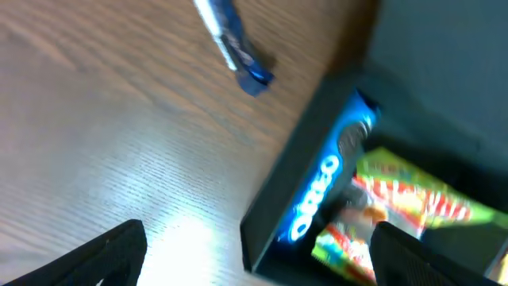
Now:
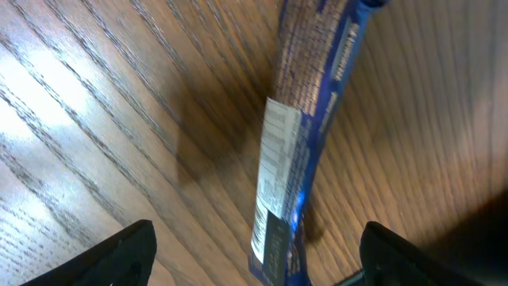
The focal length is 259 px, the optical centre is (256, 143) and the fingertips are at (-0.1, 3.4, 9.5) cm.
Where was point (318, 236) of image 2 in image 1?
[274, 62]
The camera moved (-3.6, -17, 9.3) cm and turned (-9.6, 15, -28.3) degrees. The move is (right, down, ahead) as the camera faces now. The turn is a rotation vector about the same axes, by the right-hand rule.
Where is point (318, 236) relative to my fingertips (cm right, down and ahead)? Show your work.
Match in image 1: (274, 62)
Lens distortion: small
With the camera's turn undone = (274, 62) rotated by (9.6, -15, 28.3) degrees = (257, 16)
Shift in y = 16 - 236 = -220 px
Pixels from centre = 16 - 143 = -127 px
Depth = (focal length * move down - pixels from centre * move ahead) / shift = (259 * (-17) - (-127) * 9.3) / (-220) = (-4403 - (-1181.1)) / (-220) = -3221.9 / (-220) = 14.6 cm
Right of the camera = (x - centre x) * depth / focal length = (318 - 256) * 14.6 / 259 = 3.5 cm
Down from the camera = (y - centre y) * depth / focal length = (236 - 143) * 14.6 / 259 = 5.2 cm
From the fingertips = (right, down, depth) - fingertips = (3.5, 5.2, 14.6) - (-0.1, 3.4, 9.5) = (3.6, 1.8, 5.1) cm
Would closing now pinch that exact spot? no
